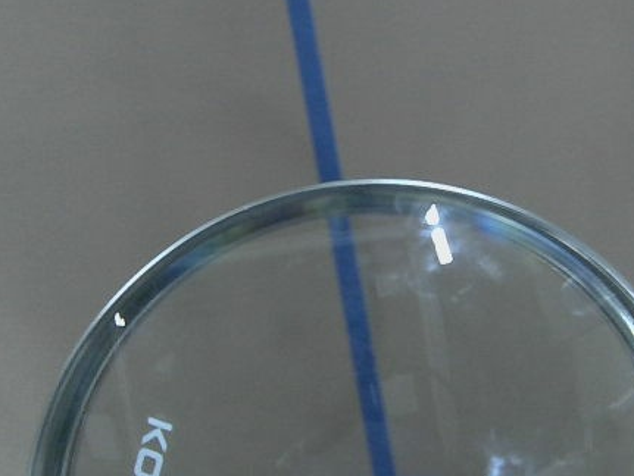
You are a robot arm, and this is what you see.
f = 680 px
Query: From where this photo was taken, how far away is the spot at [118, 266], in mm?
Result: about 307 mm
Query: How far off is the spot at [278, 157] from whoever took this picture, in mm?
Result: about 300 mm
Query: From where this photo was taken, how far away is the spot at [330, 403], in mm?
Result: about 272 mm
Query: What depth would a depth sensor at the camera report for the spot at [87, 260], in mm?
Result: about 308 mm
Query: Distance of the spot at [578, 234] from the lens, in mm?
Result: about 294 mm
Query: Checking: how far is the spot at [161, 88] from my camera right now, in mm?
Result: about 302 mm
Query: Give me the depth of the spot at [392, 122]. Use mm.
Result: about 296 mm
